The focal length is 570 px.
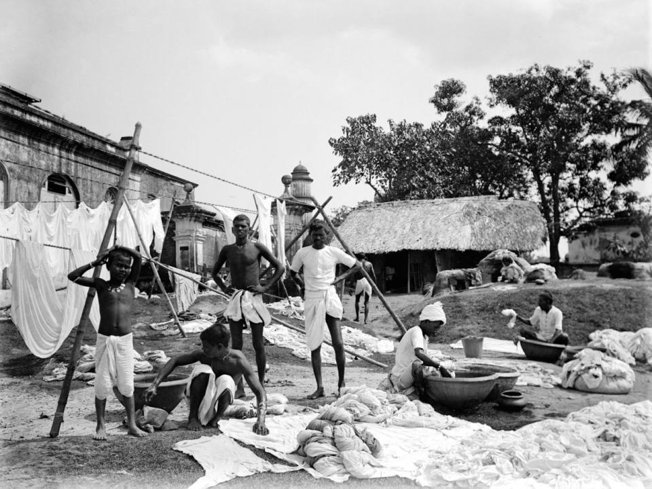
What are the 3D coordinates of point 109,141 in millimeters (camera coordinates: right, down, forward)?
(-5440, -2588, 14211)

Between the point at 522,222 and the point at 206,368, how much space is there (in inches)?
620

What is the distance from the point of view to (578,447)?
358 centimetres

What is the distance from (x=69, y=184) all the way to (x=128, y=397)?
10476mm

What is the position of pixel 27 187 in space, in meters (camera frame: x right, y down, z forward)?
(-6.10, -1.17, 11.59)

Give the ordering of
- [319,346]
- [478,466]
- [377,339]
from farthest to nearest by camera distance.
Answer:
1. [377,339]
2. [319,346]
3. [478,466]

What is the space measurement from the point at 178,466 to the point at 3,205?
9398 mm

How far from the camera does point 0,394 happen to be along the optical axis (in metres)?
5.61

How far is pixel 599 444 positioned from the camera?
3.66 metres

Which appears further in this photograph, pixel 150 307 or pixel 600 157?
pixel 600 157

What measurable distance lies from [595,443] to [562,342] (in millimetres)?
4353

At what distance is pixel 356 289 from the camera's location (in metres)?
13.3

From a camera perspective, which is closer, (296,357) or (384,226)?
(296,357)

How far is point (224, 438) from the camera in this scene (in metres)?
3.73

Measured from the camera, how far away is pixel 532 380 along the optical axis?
243 inches

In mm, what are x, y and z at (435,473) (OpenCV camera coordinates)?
(640, 1348, 3328)

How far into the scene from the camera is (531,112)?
19344 millimetres

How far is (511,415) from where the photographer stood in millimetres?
4785

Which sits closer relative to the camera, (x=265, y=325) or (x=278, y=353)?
(x=265, y=325)

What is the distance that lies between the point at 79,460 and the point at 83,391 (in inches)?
95.1

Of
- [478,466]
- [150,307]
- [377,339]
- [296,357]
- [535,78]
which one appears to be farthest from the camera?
[535,78]

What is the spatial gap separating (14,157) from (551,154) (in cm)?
1636

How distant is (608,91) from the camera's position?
19.4 metres
